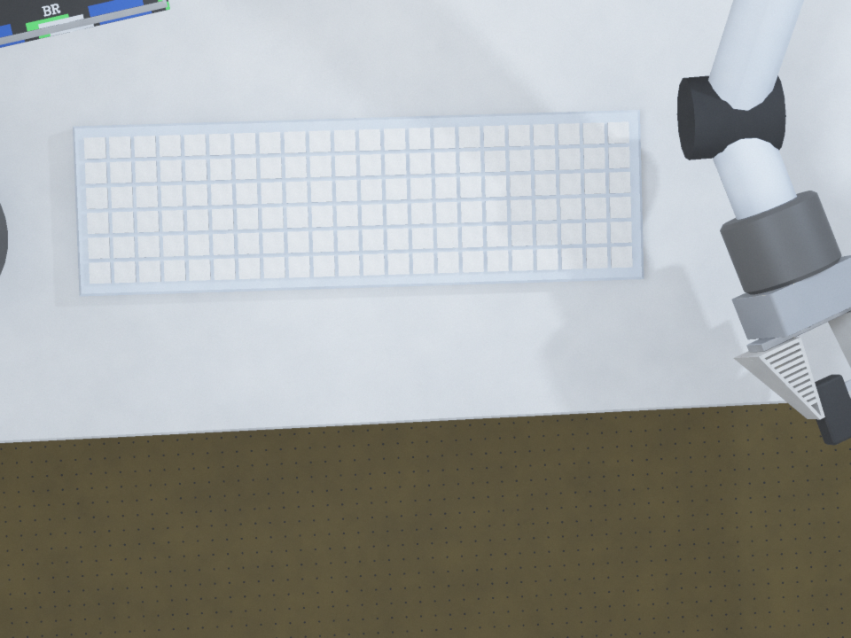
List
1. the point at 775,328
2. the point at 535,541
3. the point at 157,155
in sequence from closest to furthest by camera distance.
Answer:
the point at 775,328, the point at 157,155, the point at 535,541

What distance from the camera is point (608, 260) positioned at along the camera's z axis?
102.2cm

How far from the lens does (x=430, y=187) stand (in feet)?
3.33

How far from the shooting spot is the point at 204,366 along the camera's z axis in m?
1.04

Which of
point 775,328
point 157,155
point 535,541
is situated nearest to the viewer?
point 775,328

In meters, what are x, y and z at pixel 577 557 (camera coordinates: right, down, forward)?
(0.212, 0.334, 1.860)

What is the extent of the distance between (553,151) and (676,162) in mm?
99

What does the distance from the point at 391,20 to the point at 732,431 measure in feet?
3.35

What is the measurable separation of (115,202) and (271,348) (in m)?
0.16

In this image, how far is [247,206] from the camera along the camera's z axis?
1018 millimetres

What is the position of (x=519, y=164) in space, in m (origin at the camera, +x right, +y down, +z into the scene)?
(0.072, -0.118, 1.016)

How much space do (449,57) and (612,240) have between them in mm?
189

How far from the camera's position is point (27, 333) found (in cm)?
103.3

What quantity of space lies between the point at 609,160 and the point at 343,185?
0.20 metres

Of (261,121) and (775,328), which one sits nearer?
(775,328)

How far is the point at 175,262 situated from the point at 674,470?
103.0 cm

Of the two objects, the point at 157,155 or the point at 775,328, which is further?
the point at 157,155

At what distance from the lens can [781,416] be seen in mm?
1856

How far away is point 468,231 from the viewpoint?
1017 mm

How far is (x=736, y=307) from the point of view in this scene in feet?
3.13

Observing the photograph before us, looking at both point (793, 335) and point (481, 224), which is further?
point (481, 224)

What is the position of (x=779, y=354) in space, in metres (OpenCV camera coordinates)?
(0.243, 0.025, 0.914)

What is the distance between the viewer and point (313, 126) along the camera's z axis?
1016 mm
